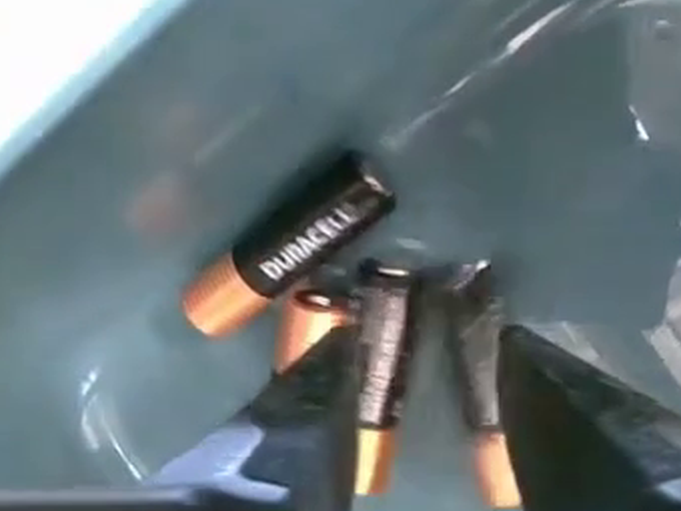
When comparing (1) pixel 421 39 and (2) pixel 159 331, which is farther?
(2) pixel 159 331

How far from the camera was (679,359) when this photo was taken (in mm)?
130

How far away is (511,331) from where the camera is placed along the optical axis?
10.2cm

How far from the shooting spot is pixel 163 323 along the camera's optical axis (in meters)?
0.158

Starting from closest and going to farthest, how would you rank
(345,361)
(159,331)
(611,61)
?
(345,361) → (611,61) → (159,331)

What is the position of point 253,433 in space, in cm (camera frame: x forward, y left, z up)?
(6.9, 0.9, -1.9)

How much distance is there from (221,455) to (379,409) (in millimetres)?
77

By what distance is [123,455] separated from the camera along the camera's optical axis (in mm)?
172

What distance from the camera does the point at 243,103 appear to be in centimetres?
13.7

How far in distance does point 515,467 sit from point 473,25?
0.081 m

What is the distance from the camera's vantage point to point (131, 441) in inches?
6.73

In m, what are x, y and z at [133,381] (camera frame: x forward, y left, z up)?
(0.165, 0.051, -0.031)

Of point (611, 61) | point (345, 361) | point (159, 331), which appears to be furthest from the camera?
point (159, 331)

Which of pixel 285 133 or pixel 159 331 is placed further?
pixel 159 331

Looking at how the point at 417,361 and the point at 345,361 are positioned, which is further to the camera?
the point at 417,361

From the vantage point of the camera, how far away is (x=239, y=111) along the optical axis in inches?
5.45

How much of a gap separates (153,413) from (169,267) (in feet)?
0.132

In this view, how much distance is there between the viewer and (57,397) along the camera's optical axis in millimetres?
161

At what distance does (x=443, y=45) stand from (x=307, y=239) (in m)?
0.047

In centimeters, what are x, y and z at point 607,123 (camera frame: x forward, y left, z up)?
(12.1, -5.1, 2.5)

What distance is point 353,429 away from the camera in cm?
9.0

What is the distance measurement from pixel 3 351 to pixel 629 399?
0.128 metres
